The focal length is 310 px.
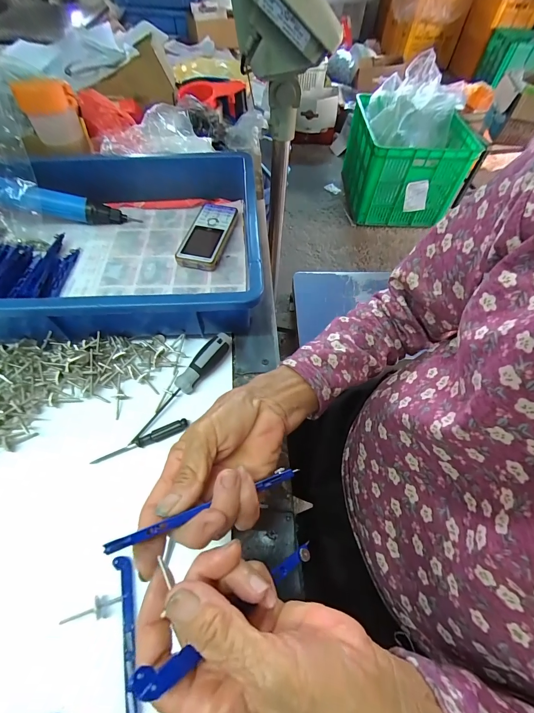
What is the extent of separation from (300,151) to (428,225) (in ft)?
3.538

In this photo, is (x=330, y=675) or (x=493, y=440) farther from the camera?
(x=493, y=440)

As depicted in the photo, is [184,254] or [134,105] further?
[134,105]

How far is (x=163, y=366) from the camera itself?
0.348 meters

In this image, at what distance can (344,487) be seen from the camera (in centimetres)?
35.7

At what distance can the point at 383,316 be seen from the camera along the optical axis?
30.9 cm

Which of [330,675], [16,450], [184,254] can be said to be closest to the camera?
[330,675]

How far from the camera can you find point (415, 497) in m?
0.246

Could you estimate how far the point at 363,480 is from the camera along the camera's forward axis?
291 millimetres

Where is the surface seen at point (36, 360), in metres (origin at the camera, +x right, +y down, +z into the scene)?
(-0.249, 0.004, 0.333)

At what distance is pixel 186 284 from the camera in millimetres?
410

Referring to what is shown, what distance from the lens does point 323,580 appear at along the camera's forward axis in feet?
1.042

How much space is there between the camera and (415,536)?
0.792 feet

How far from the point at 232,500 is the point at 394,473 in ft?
0.499

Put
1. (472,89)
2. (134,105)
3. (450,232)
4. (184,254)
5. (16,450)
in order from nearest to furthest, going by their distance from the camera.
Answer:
(450,232) → (16,450) → (184,254) → (134,105) → (472,89)

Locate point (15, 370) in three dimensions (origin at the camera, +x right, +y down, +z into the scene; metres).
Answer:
(-0.265, 0.014, 0.326)

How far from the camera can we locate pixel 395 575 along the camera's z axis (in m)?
0.257

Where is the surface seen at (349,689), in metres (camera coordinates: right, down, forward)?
(0.033, 0.133, 0.123)

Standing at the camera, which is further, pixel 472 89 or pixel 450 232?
pixel 472 89

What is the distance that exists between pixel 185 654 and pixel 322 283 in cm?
117.9

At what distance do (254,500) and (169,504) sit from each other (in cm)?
5.1

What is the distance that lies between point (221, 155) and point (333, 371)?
1.219 feet

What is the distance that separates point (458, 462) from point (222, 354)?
234 mm
